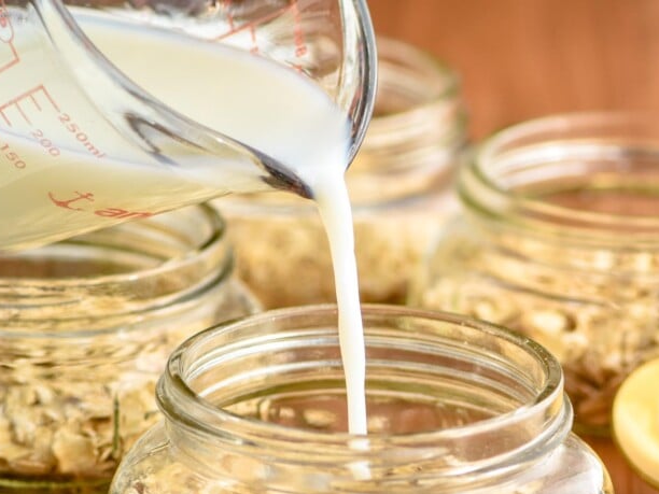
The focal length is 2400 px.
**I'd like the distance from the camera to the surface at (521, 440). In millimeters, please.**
Roughly 496 millimeters.

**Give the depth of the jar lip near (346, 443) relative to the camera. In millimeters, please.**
It's roughly 478 millimeters from the lens.

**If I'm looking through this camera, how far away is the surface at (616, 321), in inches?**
Depth: 23.6 inches.

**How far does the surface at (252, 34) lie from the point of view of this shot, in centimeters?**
That's 53.6 centimeters.

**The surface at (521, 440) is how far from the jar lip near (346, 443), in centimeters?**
Somewhere around 4.0 centimeters.

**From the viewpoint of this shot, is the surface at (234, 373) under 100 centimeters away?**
Yes

